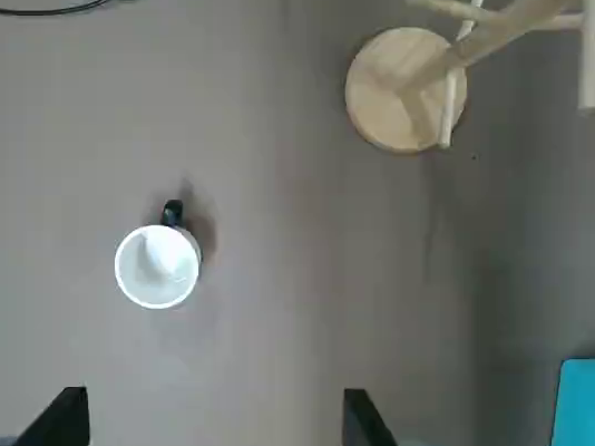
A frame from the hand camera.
- If we only count the gripper's forward direction, how far is the white mug from the fingertips? Report lengths in meters. Reply in plain English.
- 0.419 m from the fingertips.
- Would lining up on the white mug mean heading right?
- no
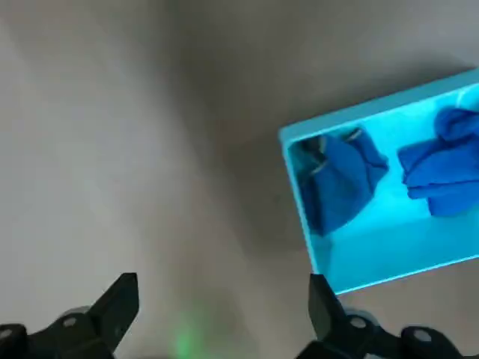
- If we only count the gripper's forward direction, how far is the blue rag at pixel column 441, row 166 from the fingertips? Report lengths in meters. Reply in plain English.
- 0.275 m from the fingertips.
- Would lining up on the blue rag at pixel column 441, row 166 mean heading right?
- yes
